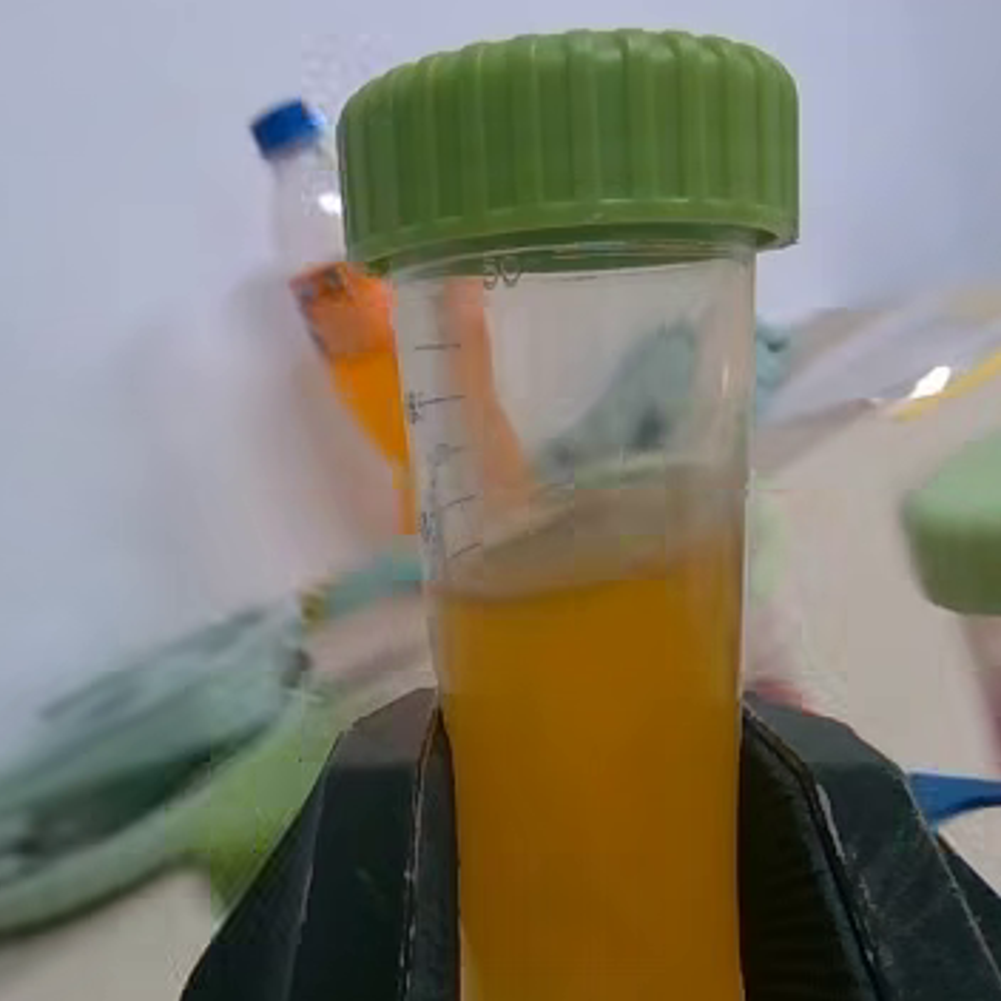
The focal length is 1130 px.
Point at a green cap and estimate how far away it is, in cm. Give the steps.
Position in the image: (618, 135)
Endpoints: (342, 158), (794, 132)
Span in the image = sqrt((794 - 342)**2 + (158 - 132)**2) = 453 px
Real span ~ 3.1 cm
Distance from the camera = focal length * real span / span in the image = 1130 * 3.1 / 453 = 7.7 cm
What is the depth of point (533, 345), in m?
0.077
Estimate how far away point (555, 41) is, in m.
0.070
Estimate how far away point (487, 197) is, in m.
0.072
